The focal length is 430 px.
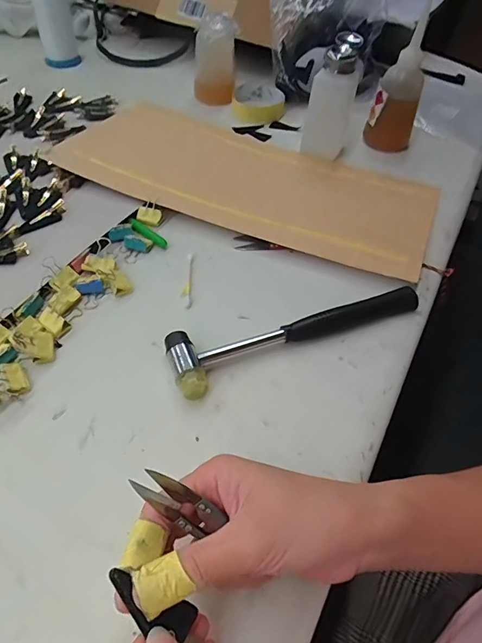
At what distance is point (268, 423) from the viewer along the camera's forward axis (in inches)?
13.33

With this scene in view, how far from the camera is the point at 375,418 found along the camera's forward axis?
34.4cm

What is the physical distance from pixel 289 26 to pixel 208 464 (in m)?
0.659

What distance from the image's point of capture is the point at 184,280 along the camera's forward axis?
42.9 centimetres

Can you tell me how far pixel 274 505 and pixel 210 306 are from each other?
228 mm

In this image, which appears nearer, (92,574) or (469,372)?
(92,574)

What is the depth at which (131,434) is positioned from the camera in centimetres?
32.6

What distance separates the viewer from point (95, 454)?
31.7 centimetres

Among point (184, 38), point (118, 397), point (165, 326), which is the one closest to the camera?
point (118, 397)

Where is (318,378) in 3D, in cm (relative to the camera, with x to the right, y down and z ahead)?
(6.6, 4.8, 36.1)

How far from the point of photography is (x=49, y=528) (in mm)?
286

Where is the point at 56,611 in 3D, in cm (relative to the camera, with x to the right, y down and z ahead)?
(-11.0, 17.3, 25.4)

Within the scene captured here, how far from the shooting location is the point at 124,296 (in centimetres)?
41.6

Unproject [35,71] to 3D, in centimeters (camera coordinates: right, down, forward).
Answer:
(-33.3, -40.4, 69.2)

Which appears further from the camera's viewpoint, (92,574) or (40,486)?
(40,486)

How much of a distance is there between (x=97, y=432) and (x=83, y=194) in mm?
293

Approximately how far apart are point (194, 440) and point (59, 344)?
151 mm

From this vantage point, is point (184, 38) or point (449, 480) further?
point (184, 38)

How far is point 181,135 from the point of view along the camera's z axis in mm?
601

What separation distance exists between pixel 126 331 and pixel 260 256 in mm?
161

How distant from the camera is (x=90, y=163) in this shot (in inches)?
19.98

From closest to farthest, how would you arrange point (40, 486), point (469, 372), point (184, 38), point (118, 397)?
point (40, 486), point (118, 397), point (184, 38), point (469, 372)

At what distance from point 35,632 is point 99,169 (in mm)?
445
